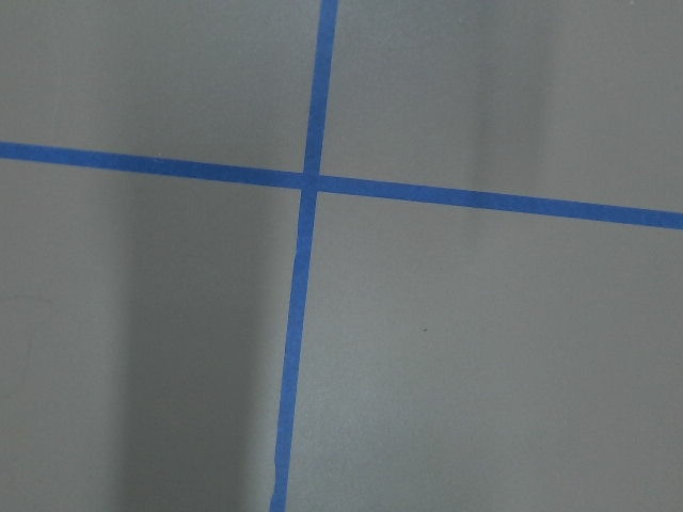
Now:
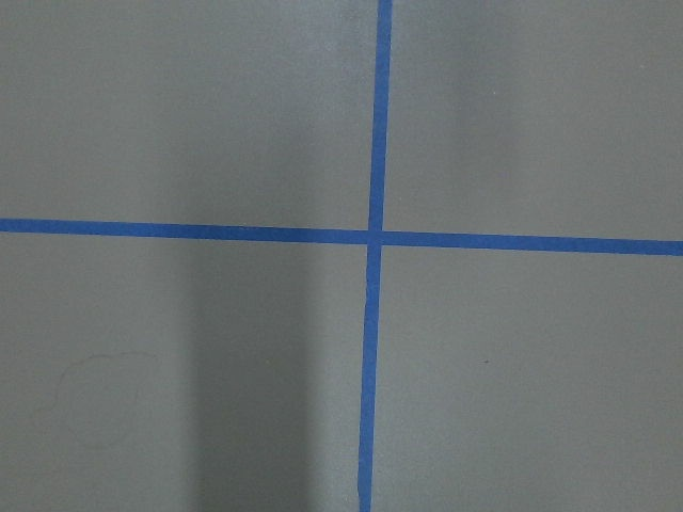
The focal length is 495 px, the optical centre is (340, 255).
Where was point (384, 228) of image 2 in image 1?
[322, 172]
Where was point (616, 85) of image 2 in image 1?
[597, 26]
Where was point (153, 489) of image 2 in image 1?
[45, 447]
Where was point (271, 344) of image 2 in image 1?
[185, 295]
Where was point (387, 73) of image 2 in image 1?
out of view
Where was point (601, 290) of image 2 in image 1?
[557, 259]
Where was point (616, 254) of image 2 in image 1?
[577, 219]
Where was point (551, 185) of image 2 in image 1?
[513, 136]
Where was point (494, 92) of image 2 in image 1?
[459, 22]
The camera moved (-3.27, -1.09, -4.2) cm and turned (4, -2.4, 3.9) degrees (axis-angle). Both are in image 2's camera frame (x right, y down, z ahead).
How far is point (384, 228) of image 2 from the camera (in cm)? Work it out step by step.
Same point in image 1: (322, 172)
Lens distortion: small
Corrected for the turn = (322, 172) rotated by (-4, 2.4, -3.9) degrees = (338, 208)
Disparity in x = 338 - 384 = -46 px
Pixels from centre = 338 - 340 = -2 px
Depth = (focal length × move right - pixels from centre × move ahead) / disparity = (495 × (-3.27) - (-2) × (-4.2)) / (-46) = (-1618.65 - 8.4) / (-46) = -1627.05 / (-46) = 35.4 cm
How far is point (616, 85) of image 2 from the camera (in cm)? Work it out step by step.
Same point in image 1: (597, 26)
Lens distortion: small
Corrected for the turn = (597, 26) rotated by (-4, 2.4, -3.9) degrees = (600, 45)
Disparity in y = 45 - 85 = -40 px
Pixels from centre = 45 - 255 = -210 px
Depth = (focal length × move down - pixels from centre × move ahead) / disparity = (495 × (-1.09) - (-210) × (-4.2)) / (-40) = (-539.55 - 882) / (-40) = -1421.55 / (-40) = 35.5 cm
